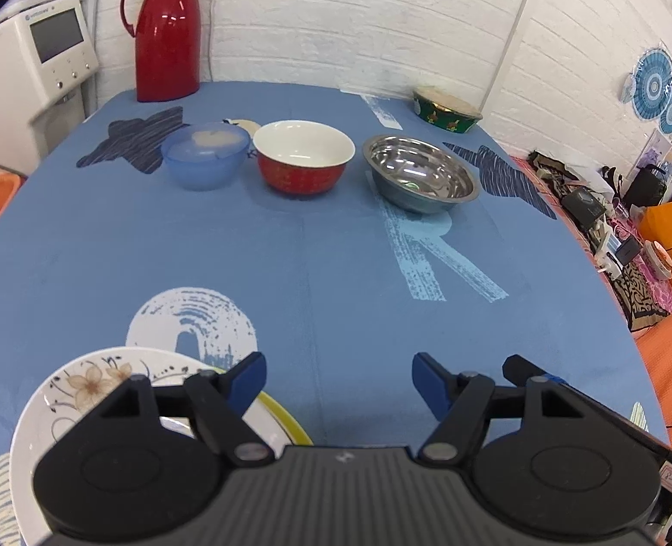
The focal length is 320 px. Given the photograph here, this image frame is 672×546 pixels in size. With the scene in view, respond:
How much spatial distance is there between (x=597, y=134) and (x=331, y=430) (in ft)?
3.904

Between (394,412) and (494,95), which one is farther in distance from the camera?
(494,95)

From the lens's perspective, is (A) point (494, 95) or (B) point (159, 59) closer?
(B) point (159, 59)

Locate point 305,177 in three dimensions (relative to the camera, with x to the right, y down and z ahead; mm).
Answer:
(-30, -92, 300)

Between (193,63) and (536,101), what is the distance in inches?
33.94

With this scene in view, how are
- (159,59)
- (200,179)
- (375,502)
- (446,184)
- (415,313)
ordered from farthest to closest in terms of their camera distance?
(159,59)
(446,184)
(200,179)
(415,313)
(375,502)

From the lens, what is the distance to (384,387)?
0.218 meters

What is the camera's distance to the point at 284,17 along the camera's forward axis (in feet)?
1.653

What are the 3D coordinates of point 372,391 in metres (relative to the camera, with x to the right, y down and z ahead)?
(0.025, 0.083, 0.214)

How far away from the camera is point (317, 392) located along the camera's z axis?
0.680 ft

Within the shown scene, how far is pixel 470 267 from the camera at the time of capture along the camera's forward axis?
1.053 ft

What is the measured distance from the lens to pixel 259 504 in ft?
0.143

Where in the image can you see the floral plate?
[66,394]

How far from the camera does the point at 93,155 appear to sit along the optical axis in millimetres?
342

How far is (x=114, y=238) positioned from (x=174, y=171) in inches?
3.65

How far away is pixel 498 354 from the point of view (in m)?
0.253

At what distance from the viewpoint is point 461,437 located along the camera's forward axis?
0.063 metres

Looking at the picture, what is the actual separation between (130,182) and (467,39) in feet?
2.427
